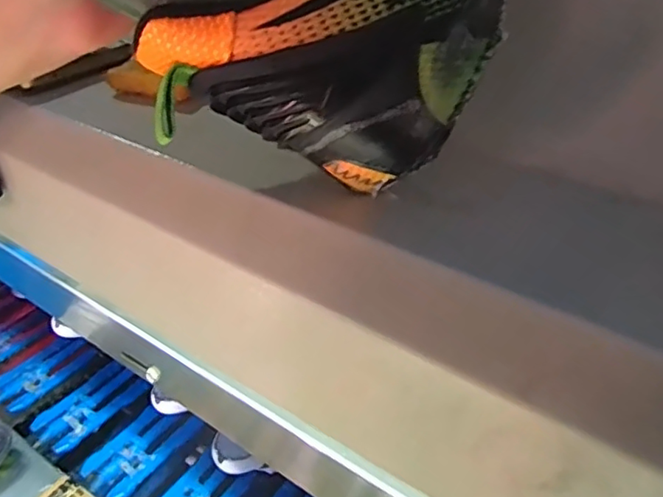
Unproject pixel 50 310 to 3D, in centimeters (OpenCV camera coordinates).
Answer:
(-51.9, 11.6, 103.4)

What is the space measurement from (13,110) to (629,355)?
11.31 inches

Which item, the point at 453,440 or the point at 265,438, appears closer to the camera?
the point at 453,440

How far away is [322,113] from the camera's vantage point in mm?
181

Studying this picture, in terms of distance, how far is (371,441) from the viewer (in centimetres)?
20.7

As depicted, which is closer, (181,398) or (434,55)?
(434,55)

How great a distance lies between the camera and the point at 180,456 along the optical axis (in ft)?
3.618

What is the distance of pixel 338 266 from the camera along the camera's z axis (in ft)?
0.664

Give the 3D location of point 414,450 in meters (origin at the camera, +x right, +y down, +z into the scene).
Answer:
(0.026, 0.066, 0.200)

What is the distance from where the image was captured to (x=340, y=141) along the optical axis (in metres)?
0.189

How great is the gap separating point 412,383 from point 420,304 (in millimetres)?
25

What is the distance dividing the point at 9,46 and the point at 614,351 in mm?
219

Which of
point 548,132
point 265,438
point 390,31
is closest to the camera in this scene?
point 390,31

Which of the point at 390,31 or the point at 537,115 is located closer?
the point at 390,31

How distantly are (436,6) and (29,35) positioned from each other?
0.139 meters

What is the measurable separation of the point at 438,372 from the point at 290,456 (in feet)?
2.612

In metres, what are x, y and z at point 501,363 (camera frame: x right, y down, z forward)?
(0.049, 0.033, 0.181)

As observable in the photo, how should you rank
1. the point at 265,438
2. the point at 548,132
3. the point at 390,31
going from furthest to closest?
the point at 265,438 > the point at 548,132 > the point at 390,31

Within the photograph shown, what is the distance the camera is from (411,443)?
199 mm

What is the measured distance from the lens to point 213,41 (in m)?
0.172

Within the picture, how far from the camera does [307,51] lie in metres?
0.175

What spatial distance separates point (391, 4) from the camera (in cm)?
17.8

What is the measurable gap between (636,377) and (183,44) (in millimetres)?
157
